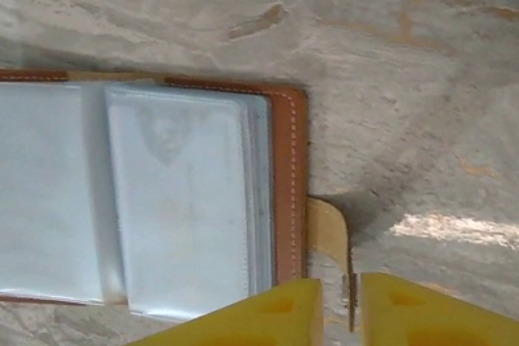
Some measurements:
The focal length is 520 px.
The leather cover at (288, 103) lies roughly 96 millimetres from the fingertips.
